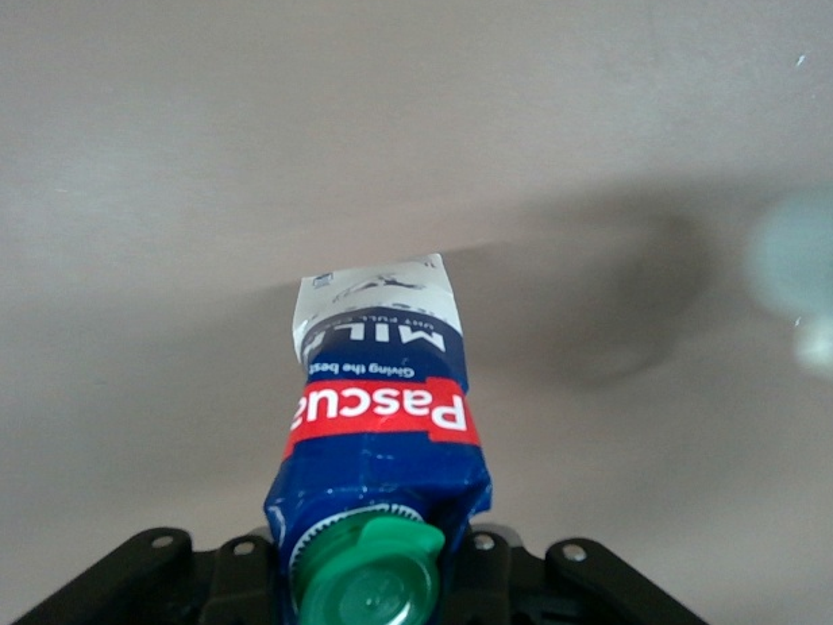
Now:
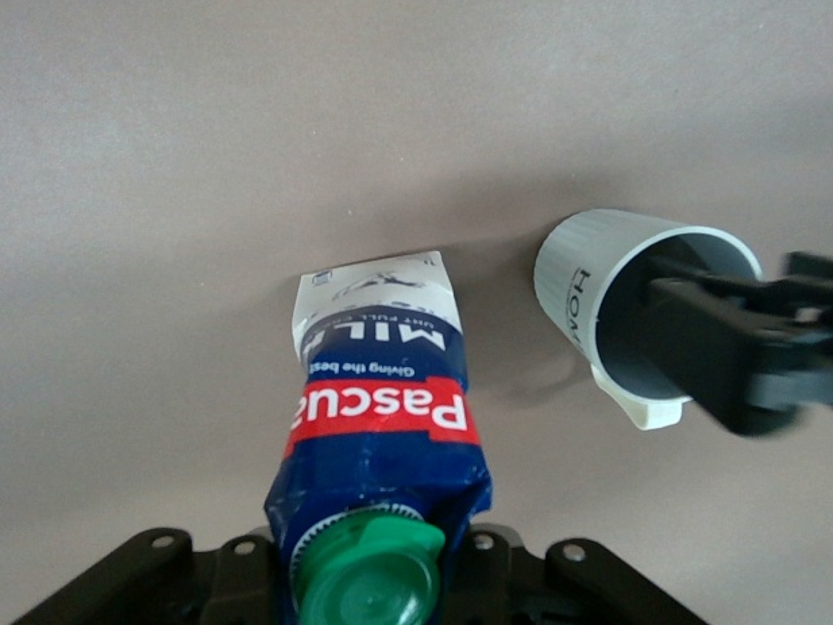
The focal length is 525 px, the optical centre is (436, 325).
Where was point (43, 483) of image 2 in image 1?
[215, 462]
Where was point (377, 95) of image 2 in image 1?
[512, 149]
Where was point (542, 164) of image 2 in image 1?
[637, 204]
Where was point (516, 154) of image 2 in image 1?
[617, 196]
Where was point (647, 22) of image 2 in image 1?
[722, 95]
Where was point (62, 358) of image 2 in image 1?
[244, 355]
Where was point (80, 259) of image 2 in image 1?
[269, 274]
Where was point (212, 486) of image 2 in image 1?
hidden
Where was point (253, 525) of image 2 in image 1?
hidden
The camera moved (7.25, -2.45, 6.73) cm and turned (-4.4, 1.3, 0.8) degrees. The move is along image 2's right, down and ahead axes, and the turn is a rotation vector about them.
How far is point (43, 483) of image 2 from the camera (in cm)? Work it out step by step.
In image 1: (215, 462)
Lens distortion: small
Without the rotation = (215, 462) rotated by (4.4, -1.3, -0.8) degrees = (206, 424)
Shift in x = 206 − 43 = 163 px
Pixels from centre = 206 − 436 = -230 px
Depth = (focal length × move right − pixels from centre × move ahead) ÷ shift = (525 × 7.25 − (-230) × 6.73) ÷ 163 = (3806.25 − (-1547.9)) ÷ 163 = 5354.15 ÷ 163 = 32.8 cm
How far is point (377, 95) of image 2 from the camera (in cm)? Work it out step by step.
In image 1: (512, 149)
Lens distortion: small
Without the rotation = (512, 149) rotated by (4.4, -1.3, -0.8) degrees = (499, 102)
Shift in x = 499 − 377 = 122 px
Pixels from centre = 499 − 436 = 63 px
Depth = (focal length × move right − pixels from centre × move ahead) ÷ shift = (525 × 7.25 − 63 × 6.73) ÷ 122 = (3806.25 − 423.99) ÷ 122 = 3382.26 ÷ 122 = 27.7 cm
